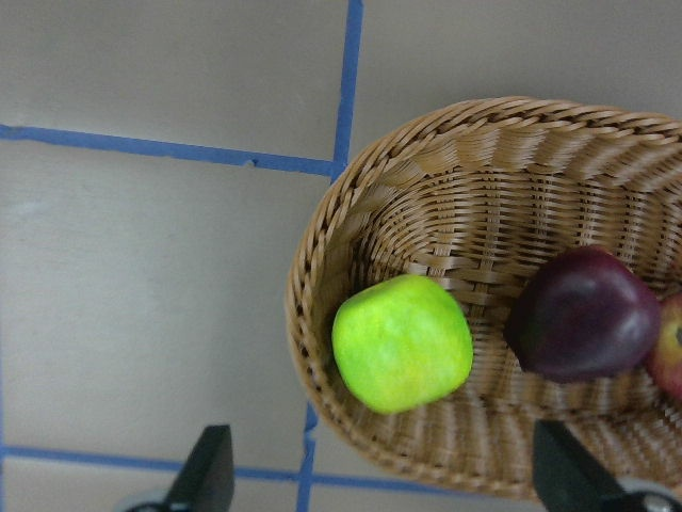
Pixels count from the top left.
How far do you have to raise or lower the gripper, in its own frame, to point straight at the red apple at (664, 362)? 0.023 meters down
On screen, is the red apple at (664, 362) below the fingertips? no
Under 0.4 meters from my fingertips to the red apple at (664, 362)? yes
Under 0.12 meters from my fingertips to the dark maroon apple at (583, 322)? no
